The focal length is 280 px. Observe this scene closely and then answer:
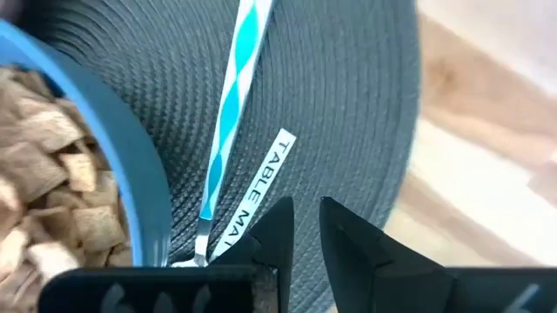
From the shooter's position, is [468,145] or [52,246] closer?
[52,246]

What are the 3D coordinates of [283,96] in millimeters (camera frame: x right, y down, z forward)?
(1, -30, 136)

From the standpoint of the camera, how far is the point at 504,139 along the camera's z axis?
0.442 feet

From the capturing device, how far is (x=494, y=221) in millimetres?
140

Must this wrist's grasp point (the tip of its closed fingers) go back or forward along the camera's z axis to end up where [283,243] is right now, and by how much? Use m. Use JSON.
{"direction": "back", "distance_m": 0.041}

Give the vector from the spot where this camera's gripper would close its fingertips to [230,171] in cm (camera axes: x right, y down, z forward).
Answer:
(-3.5, -1.3, 3.1)

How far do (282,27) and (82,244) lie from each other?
129mm

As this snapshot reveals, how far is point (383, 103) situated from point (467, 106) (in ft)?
0.133

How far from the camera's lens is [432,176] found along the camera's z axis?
0.455 feet

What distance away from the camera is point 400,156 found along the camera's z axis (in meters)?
0.136

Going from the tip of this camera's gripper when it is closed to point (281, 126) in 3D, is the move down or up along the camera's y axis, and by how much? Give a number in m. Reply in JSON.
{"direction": "up", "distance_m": 0.035}

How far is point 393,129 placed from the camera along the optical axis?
0.446 ft

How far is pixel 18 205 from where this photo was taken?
0.106 meters

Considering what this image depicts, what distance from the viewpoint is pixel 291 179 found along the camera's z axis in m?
0.140

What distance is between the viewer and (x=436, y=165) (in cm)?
13.8

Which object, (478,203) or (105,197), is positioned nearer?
(105,197)

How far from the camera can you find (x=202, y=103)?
13.8 centimetres

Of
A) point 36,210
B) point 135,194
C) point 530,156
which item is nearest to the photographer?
point 135,194

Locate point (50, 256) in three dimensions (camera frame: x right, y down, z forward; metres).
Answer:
(-0.087, 0.037, 0.106)

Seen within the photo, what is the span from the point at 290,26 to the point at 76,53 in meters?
0.107

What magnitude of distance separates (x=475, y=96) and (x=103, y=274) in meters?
0.157

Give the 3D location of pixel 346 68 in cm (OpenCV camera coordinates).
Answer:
(3.1, -4.3, 13.3)

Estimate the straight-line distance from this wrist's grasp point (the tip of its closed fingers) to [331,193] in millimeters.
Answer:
34

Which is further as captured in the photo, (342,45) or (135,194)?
(342,45)

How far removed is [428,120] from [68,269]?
0.551 feet

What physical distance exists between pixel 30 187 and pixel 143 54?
0.075m

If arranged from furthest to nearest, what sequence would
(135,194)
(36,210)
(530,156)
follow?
(530,156)
(36,210)
(135,194)
